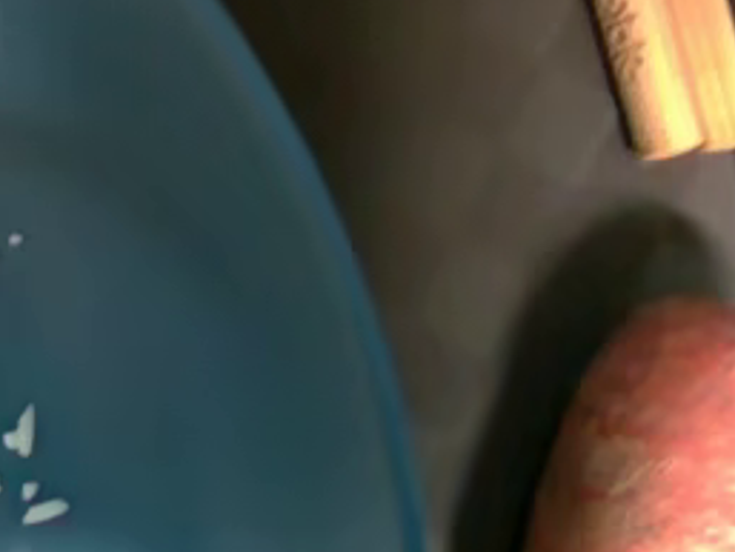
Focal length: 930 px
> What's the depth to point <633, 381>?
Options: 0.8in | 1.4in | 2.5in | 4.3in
4.3in
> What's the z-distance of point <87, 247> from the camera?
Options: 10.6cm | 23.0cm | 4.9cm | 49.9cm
10.6cm
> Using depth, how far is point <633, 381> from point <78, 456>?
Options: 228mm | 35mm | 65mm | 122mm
65mm
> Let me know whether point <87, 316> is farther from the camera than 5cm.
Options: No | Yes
Yes
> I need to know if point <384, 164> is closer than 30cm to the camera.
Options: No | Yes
Yes
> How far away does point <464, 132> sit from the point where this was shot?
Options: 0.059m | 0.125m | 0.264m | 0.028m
0.125m
